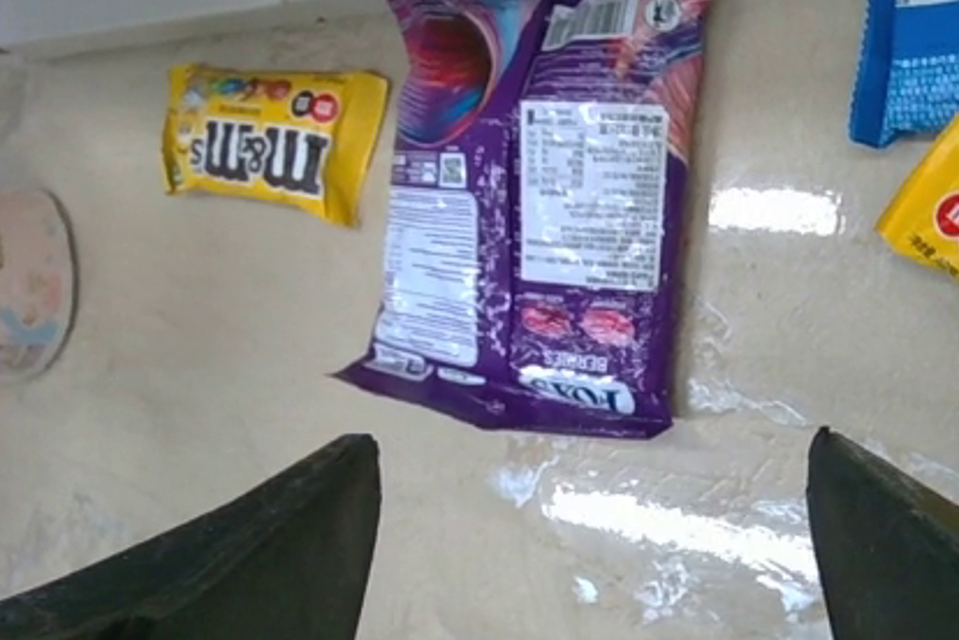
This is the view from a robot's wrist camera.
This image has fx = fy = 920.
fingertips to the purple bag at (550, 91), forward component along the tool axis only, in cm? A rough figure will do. 17 centimeters
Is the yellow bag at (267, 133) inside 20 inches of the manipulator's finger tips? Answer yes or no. yes
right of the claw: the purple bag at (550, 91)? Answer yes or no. no
